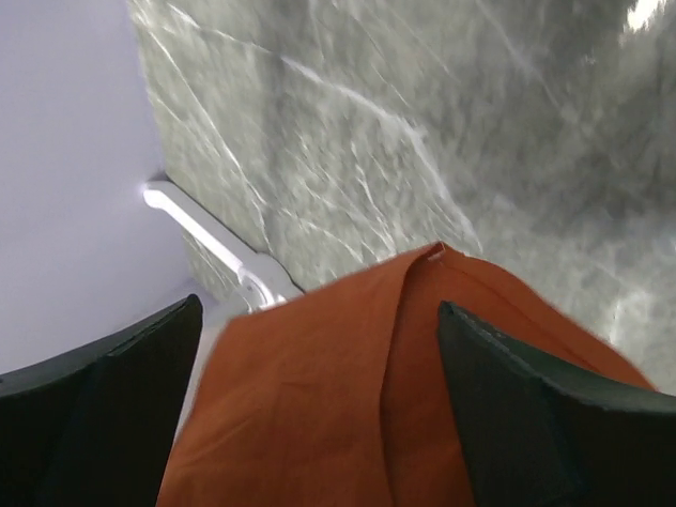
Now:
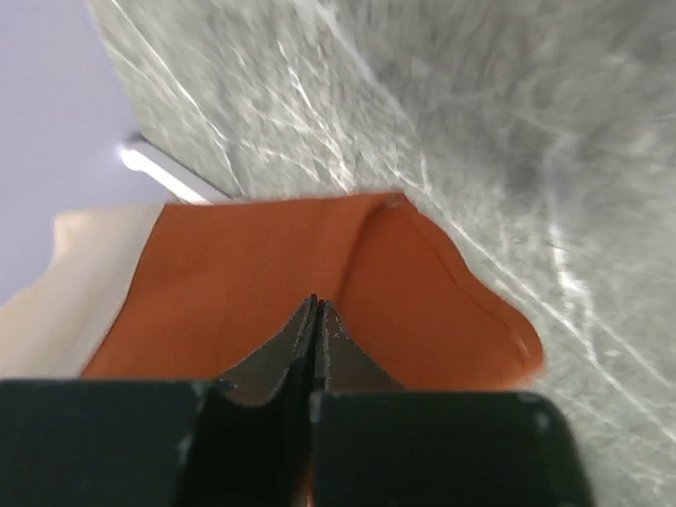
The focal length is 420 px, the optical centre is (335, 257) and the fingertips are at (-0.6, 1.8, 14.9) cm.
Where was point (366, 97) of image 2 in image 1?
[436, 210]
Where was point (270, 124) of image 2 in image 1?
[320, 204]
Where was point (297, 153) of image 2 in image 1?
[345, 234]
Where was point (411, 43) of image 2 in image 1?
[499, 181]
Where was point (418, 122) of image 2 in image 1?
[487, 244]
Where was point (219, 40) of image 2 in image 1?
[284, 122]
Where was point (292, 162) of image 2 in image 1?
[336, 239]
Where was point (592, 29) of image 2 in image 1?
out of view
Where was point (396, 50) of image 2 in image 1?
[480, 182]
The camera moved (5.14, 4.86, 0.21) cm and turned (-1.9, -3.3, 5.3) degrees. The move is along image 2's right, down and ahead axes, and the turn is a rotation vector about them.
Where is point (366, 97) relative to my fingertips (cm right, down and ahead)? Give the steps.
In image 1: (436, 210)
Lens distortion: small
With the camera's turn undone = (436, 210) rotated by (1.9, 3.3, -5.3) degrees = (457, 185)
Shift in x = 457 - 366 = 91 px
Pixels from centre = 457 - 335 = 122 px
Depth = (focal length * move right - pixels from centre * move ahead) / shift = (420 * 5.14 - 122 * 0.21) / 91 = (2158.8 - 25.62) / 91 = 2133.18 / 91 = 23.4 cm
Right of the camera = (x - centre x) * depth / focal length = (366 - 335) * 23.4 / 420 = 1.7 cm
Down from the camera = (y - centre y) * depth / focal length = (97 - 257) * 23.4 / 420 = -8.9 cm
From the fingertips = (right, down, depth) - fingertips = (1.7, -8.9, 23.4) - (-0.6, 1.8, 14.9) = (2.3, -10.7, 8.5) cm
Between the fingers? no
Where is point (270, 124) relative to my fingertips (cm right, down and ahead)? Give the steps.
In image 1: (320, 204)
Lens distortion: small
With the camera's turn undone = (320, 204) rotated by (1.9, 3.3, -5.3) degrees = (339, 190)
Shift in x = 339 - 270 = 69 px
Pixels from centre = 339 - 335 = 4 px
Depth = (focal length * move right - pixels from centre * move ahead) / shift = (420 * 5.14 - 4 * 0.21) / 69 = (2158.8 - 0.84) / 69 = 2157.96 / 69 = 31.3 cm
Right of the camera = (x - centre x) * depth / focal length = (270 - 335) * 31.3 / 420 = -4.8 cm
Down from the camera = (y - centre y) * depth / focal length = (124 - 257) * 31.3 / 420 = -9.9 cm
From the fingertips = (right, down, depth) - fingertips = (-4.8, -9.9, 31.3) - (-0.6, 1.8, 14.9) = (-4.2, -11.7, 16.4) cm
Between the fingers? no
